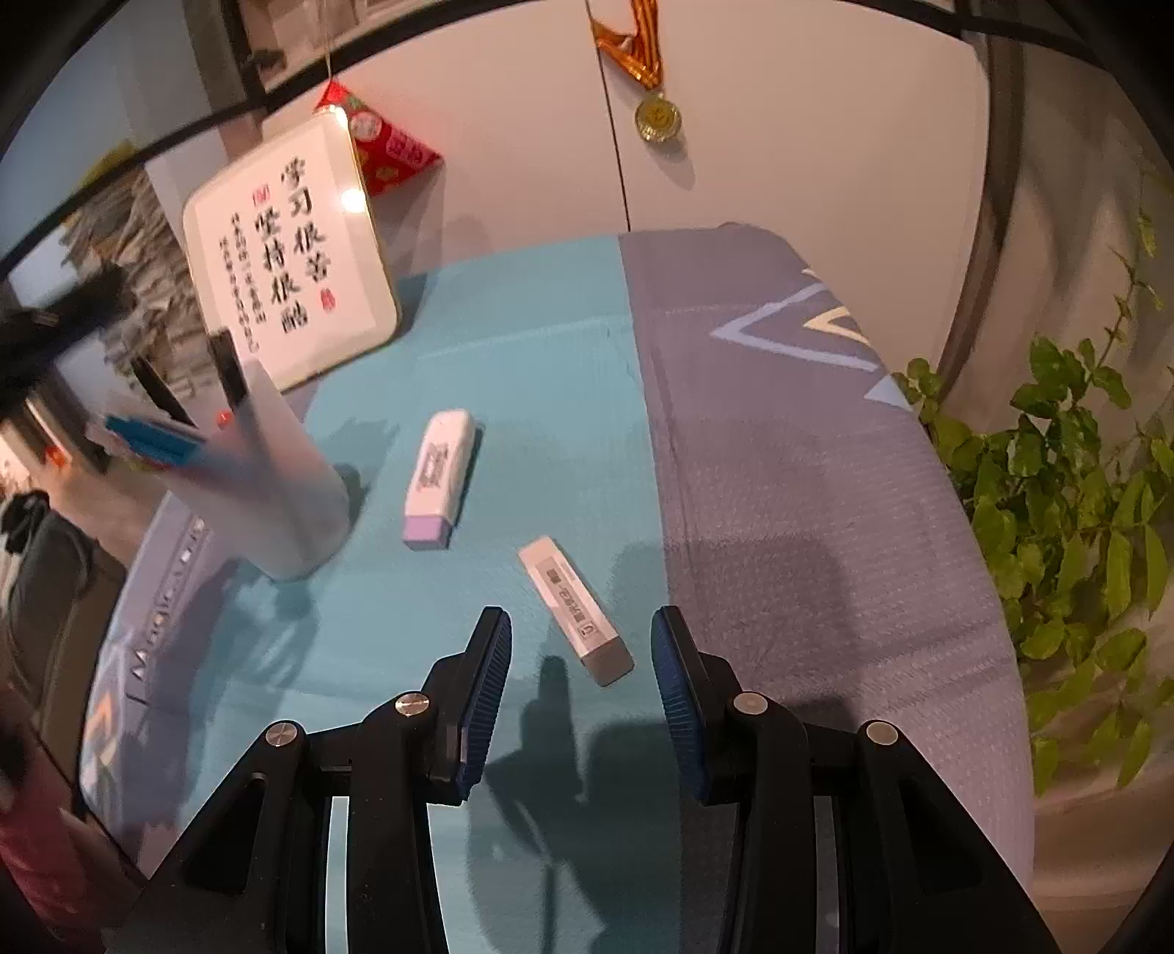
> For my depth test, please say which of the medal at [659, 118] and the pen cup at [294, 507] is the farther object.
I think the medal.
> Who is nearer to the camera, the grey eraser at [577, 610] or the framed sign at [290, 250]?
The grey eraser is nearer the lens.
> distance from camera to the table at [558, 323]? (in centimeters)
Somewhere near 29.9 cm.
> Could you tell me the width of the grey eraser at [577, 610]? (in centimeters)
I'd put it at 1.7 cm.
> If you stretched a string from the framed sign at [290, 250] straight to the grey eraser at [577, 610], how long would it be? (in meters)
Approximately 0.370 m.
